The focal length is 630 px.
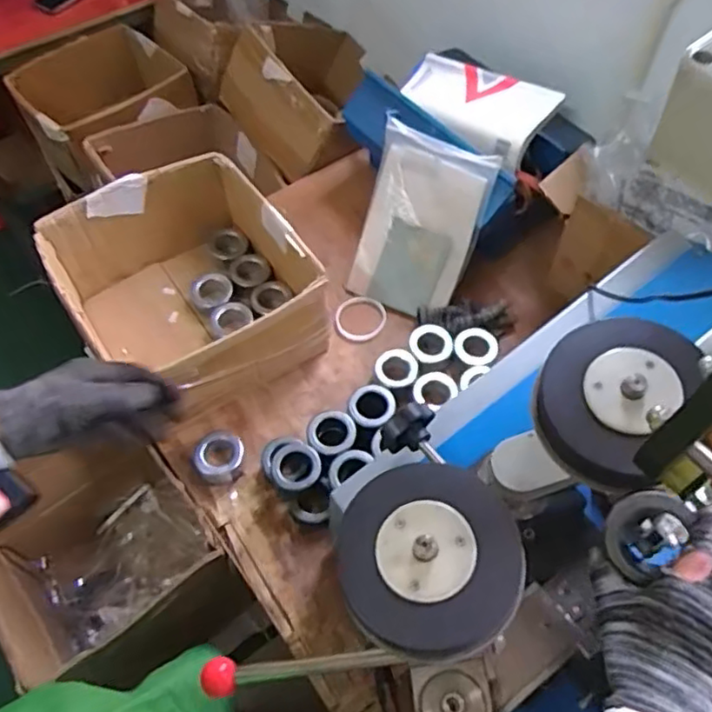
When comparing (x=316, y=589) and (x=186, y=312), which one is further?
(x=186, y=312)

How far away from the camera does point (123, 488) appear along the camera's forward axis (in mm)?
1155

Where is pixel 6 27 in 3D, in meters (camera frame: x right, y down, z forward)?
(-0.810, -0.761, 1.483)

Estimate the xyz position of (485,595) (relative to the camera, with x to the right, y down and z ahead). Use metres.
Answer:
(0.089, 0.166, 0.435)

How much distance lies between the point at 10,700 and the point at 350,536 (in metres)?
0.363

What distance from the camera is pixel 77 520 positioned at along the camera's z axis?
1127mm

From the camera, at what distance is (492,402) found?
73.7 centimetres

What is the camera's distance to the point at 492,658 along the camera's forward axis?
19.97 inches

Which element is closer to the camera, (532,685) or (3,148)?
(532,685)

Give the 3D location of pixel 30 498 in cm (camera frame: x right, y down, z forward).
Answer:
(-24.5, 10.7, 47.5)

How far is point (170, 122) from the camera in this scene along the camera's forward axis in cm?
131.3

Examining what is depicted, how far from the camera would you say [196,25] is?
134.1 centimetres

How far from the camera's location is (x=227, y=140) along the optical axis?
1.312m

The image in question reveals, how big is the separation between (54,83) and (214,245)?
647mm

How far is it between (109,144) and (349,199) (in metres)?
0.502

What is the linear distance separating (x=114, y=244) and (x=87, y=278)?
0.240 ft

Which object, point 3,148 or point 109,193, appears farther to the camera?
point 3,148

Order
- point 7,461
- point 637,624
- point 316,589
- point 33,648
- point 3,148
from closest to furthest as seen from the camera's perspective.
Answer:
point 637,624
point 7,461
point 316,589
point 33,648
point 3,148

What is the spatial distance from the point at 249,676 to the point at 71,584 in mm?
714

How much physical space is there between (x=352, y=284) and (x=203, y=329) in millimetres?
265

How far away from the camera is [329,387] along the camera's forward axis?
3.240 ft

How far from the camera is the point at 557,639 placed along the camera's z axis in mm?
520

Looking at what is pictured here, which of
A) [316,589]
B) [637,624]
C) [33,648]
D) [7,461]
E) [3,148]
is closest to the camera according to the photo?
[637,624]
